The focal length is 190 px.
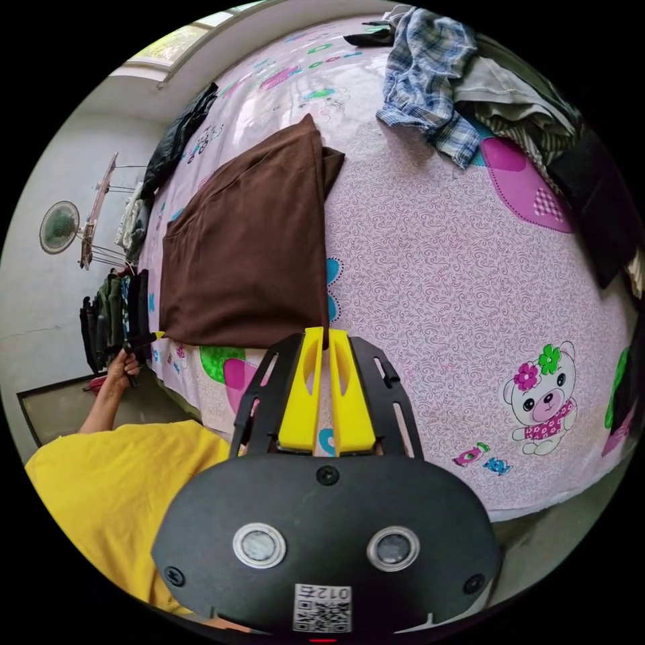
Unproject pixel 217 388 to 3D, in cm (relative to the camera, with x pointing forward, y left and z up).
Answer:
(34.3, 22.2, -12.0)

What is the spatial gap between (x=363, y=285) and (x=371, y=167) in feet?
0.500

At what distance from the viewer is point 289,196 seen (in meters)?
0.217

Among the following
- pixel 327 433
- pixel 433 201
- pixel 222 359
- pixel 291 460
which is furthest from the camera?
pixel 222 359

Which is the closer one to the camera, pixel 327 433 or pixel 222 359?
pixel 327 433

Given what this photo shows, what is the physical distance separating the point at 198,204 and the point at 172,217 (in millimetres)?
252

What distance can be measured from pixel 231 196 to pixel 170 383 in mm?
599

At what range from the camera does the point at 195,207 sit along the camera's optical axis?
1.110 feet

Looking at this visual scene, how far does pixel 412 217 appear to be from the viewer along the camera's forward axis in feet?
0.550

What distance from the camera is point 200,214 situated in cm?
31.5

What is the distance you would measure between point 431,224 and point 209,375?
17.94 inches

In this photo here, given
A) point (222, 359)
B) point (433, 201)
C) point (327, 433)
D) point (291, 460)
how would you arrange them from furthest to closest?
point (222, 359), point (327, 433), point (433, 201), point (291, 460)

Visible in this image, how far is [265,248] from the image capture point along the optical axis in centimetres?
23.6

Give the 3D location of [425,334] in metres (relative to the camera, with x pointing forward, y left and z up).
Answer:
(0.175, -0.102, -0.005)

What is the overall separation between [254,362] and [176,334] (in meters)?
0.263

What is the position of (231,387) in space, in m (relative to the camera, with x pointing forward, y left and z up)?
(0.320, 0.175, -0.108)

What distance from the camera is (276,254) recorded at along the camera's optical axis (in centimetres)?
22.9

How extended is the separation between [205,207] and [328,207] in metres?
0.295

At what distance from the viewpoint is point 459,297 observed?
0.514 feet

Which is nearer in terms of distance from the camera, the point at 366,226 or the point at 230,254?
the point at 366,226

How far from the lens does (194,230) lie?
324 millimetres

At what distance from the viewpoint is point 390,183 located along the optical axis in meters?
0.171
